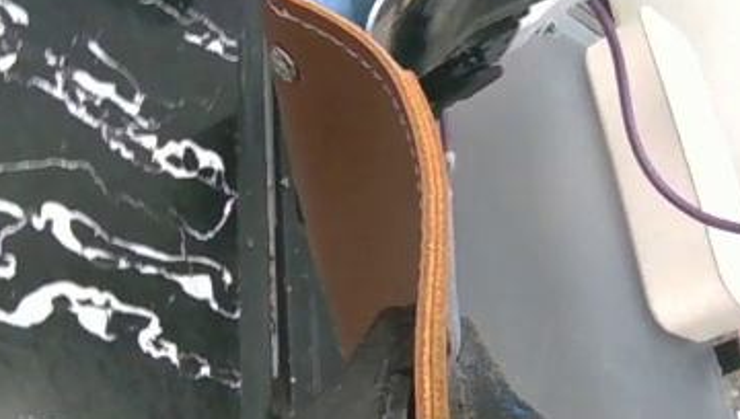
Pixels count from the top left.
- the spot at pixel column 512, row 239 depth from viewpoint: 687 millimetres
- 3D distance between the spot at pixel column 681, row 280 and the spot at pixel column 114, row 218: 510 millimetres
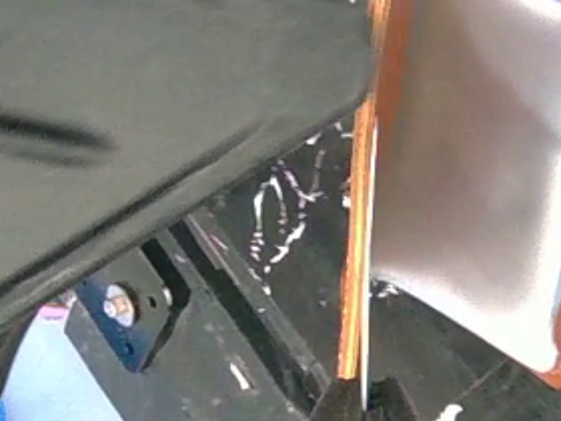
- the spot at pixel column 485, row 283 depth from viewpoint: 169 millimetres
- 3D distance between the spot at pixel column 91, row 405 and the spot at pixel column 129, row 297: 112 millimetres
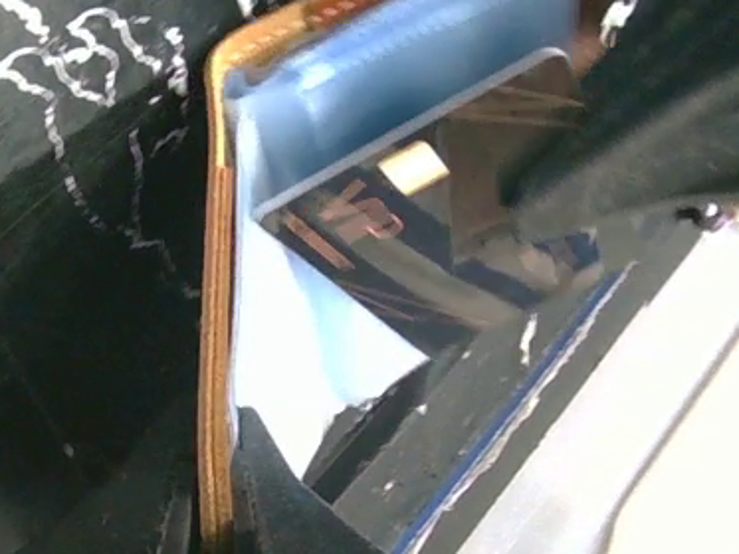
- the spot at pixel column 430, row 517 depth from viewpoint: 332 millimetres
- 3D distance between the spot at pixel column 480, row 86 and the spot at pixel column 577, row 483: 423 millimetres
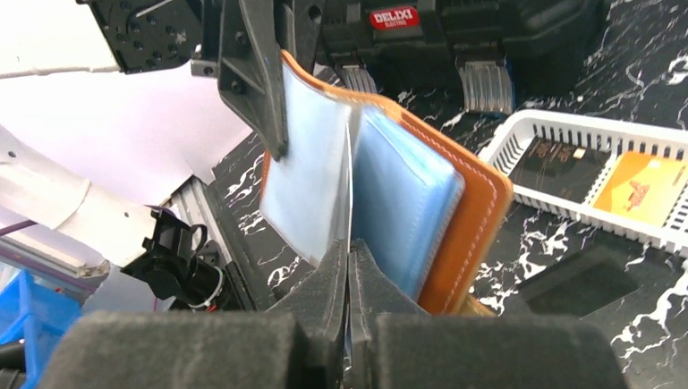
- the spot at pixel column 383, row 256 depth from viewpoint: 143 millimetres
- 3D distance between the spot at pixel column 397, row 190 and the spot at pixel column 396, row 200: 4 millimetres
